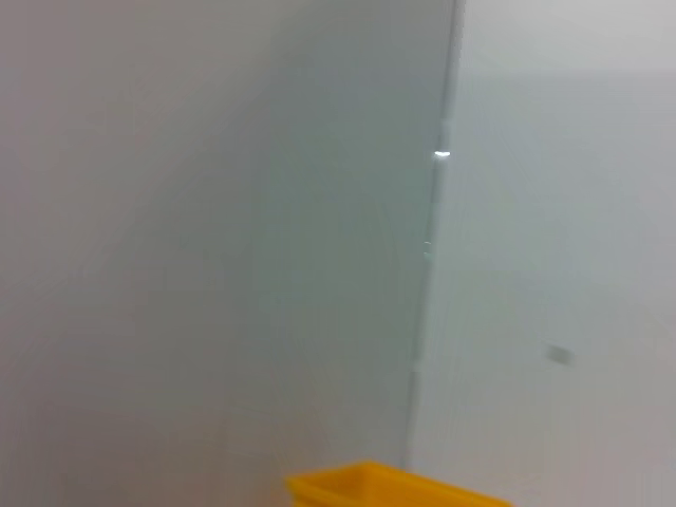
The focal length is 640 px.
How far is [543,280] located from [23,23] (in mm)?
699

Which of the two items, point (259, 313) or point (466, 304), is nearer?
point (259, 313)

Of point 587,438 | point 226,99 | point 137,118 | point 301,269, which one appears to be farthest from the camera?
point 587,438

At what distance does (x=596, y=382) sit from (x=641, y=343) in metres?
0.08

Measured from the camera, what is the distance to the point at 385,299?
32.76 inches

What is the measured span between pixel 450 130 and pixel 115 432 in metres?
0.64

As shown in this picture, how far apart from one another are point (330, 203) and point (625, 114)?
43.2 centimetres

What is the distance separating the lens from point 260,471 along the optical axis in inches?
25.87

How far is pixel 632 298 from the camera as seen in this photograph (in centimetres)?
83.8

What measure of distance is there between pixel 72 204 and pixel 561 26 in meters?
0.72

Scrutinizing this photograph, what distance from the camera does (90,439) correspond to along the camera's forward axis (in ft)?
1.63

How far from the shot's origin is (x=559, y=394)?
0.87 meters

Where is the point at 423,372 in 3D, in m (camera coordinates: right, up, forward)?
(0.132, -0.169, 0.932)

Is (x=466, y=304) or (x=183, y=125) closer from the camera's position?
(x=183, y=125)

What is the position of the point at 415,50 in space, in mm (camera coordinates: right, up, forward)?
(110, 270, 848)

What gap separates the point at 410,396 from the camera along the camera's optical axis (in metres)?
0.90

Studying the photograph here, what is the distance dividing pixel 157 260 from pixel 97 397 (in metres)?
0.12

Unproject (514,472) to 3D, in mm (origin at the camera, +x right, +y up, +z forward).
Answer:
(250, -296, 885)

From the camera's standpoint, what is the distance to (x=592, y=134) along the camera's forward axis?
2.868 feet

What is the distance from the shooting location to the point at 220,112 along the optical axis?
57.8 centimetres

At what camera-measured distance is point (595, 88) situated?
0.88m

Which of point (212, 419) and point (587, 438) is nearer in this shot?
point (212, 419)

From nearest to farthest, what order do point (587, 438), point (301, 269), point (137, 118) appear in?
1. point (137, 118)
2. point (301, 269)
3. point (587, 438)
